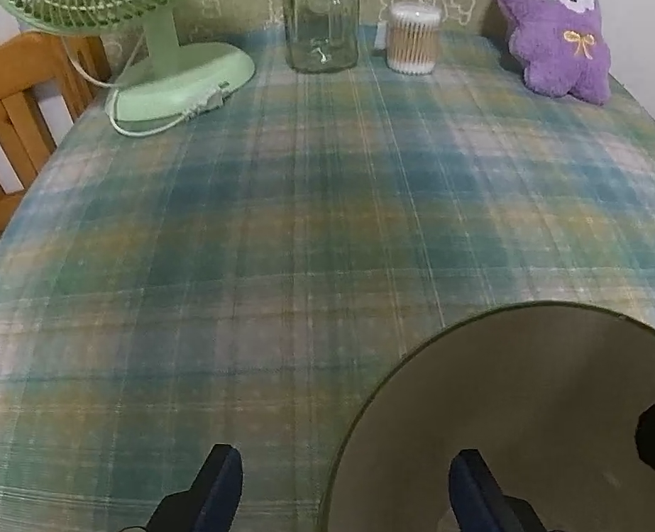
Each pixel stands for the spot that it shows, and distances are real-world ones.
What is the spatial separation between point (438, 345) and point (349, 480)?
0.04 m

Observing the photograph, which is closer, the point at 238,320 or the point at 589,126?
the point at 238,320

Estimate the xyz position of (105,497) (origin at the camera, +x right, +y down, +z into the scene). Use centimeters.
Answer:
(-11.1, 10.8, 17.1)

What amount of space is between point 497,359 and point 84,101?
64.2cm

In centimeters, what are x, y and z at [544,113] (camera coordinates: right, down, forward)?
(22.4, -17.0, 40.2)

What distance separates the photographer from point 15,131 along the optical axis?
558mm

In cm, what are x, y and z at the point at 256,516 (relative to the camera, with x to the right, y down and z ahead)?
(-3.3, 10.9, 16.8)

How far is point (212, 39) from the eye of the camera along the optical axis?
0.53m

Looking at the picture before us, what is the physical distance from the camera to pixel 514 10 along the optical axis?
423mm

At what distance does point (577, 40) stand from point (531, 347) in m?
0.46

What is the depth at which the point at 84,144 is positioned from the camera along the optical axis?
0.39 metres

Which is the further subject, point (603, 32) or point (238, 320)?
point (603, 32)

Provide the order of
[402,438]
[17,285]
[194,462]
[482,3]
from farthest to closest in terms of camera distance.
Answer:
[482,3] → [17,285] → [194,462] → [402,438]

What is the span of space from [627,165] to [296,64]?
1.170 feet

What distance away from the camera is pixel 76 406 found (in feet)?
0.67

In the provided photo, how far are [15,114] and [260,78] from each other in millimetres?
427

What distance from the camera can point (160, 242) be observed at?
0.28 meters

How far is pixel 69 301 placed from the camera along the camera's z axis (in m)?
0.25

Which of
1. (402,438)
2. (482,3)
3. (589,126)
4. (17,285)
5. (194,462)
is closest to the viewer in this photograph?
(402,438)

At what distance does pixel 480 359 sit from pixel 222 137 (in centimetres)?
31.6

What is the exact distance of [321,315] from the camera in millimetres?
238

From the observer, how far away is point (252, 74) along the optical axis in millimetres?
454

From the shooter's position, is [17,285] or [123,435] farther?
[17,285]
